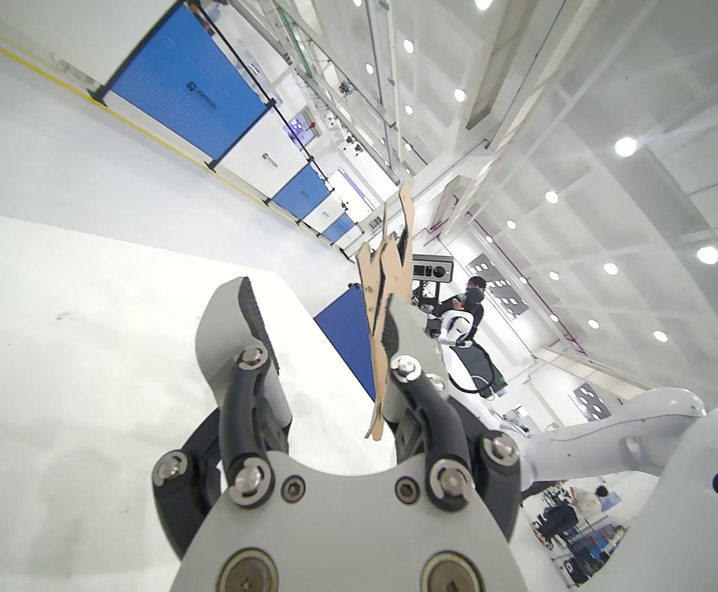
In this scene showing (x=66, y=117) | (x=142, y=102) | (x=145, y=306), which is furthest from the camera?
(x=142, y=102)

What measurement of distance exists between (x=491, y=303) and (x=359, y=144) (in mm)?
5534

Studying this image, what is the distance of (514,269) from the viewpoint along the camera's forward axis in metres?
7.243

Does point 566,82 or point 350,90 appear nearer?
point 566,82

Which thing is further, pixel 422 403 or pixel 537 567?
pixel 537 567

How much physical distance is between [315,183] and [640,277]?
571.0 centimetres

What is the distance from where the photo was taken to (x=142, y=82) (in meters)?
2.199

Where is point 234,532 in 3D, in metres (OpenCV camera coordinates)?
(-0.024, 0.049, 0.054)

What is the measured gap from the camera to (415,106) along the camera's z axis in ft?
18.424

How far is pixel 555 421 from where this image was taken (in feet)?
20.864

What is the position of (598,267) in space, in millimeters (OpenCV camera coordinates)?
(4605, -669, 4728)

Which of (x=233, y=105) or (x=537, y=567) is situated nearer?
(x=233, y=105)

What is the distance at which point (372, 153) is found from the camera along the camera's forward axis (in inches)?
271.67

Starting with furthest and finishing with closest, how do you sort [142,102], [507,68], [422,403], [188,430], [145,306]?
[507,68] → [142,102] → [145,306] → [188,430] → [422,403]

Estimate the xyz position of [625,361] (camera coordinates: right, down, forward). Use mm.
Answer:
(6288, 1322, 5701)

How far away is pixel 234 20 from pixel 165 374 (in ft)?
22.151

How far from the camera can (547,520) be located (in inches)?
188.97

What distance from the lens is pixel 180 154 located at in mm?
2838

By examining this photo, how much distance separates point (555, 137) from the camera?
3679 millimetres

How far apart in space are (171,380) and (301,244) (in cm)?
466.9

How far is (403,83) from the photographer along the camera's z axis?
529.0 cm

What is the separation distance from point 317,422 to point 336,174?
7490mm

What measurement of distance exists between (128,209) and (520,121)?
4.979 m
